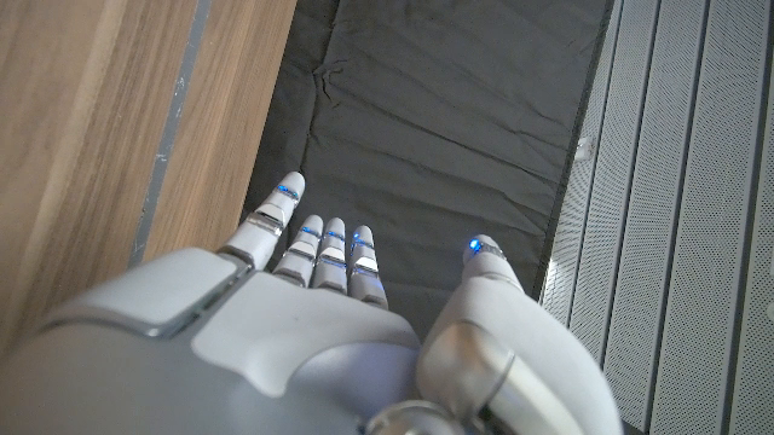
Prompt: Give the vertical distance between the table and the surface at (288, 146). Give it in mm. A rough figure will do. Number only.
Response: 35

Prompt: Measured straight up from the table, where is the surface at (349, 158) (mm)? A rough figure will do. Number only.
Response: 166

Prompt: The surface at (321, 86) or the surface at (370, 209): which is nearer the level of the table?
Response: surface at (321, 86)

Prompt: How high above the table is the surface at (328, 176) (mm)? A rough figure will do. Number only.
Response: 129

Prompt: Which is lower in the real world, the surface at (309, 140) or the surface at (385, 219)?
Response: surface at (309, 140)

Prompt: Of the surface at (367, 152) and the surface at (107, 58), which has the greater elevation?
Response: surface at (367, 152)

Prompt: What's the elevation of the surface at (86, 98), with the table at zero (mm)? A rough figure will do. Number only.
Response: 0

